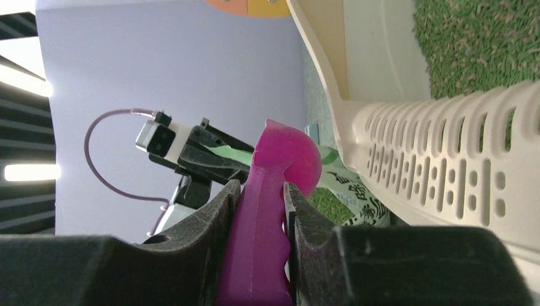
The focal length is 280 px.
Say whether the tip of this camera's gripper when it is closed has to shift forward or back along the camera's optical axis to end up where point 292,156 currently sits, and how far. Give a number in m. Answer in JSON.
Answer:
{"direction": "forward", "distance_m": 0.025}

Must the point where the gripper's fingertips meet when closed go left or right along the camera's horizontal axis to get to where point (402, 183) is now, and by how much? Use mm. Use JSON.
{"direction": "right", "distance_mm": 82}

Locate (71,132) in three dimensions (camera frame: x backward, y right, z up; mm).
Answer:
(-928, -691, 64)

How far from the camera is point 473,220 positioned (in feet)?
0.360

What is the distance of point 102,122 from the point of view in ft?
3.057

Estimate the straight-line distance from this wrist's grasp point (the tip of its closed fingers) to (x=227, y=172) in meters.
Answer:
0.265

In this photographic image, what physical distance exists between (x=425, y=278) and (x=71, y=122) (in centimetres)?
114.7

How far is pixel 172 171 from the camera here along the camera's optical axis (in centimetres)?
95.4

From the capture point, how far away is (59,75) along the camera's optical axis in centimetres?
91.7

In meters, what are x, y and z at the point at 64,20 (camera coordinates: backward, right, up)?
(-0.911, -0.702, 0.436)

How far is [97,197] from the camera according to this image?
0.942 metres

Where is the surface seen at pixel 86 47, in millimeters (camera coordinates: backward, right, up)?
(-918, -632, 350)

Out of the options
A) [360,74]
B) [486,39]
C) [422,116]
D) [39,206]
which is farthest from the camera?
[39,206]

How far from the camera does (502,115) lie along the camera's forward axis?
0.102m

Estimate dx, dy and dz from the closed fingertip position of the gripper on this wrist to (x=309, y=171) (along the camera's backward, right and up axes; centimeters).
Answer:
(-2.7, 2.7, 0.6)

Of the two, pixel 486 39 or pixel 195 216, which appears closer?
pixel 195 216

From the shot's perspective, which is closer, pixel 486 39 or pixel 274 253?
pixel 274 253

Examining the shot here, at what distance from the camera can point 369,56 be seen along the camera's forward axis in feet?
0.900

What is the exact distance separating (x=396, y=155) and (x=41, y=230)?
9.111 feet

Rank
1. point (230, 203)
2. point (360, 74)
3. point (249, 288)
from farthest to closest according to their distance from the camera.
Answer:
point (360, 74) → point (230, 203) → point (249, 288)

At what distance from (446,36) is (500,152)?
0.179 m

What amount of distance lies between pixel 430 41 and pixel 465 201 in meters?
0.198

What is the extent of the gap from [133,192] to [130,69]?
41.9cm

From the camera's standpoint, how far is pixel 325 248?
1.68 inches

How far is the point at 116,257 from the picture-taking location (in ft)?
0.121

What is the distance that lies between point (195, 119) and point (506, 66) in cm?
87.7

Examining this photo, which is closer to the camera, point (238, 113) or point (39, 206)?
point (238, 113)
